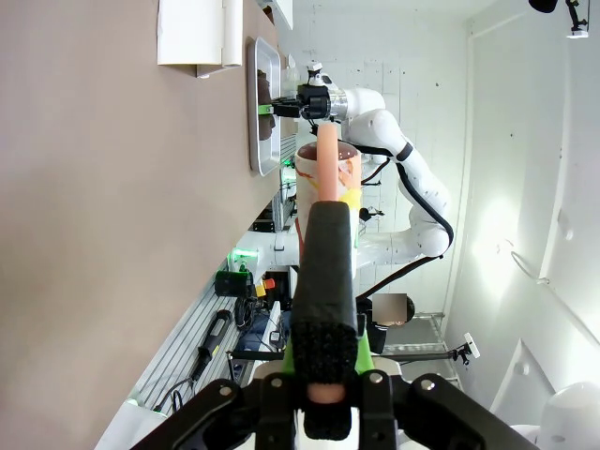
What's the distance to pixel (522,17) from the camera position? Answer in m. Just the number.
2.01
Estimate, in the real 3D scene, the distance from pixel (237,280) to pixel (461,121). Answer in m. Just the number.
3.52
Can you tell me whether pixel (237,280) or pixel (216,235) is closer to the camera?
pixel (216,235)
Taking pixel (37,260) as the reference, how far behind it is pixel (539,248) in depth? Answer in m. Just the number.
1.93
Which is closest to the camera between pixel (549,105) and pixel (461,121)?
pixel (549,105)
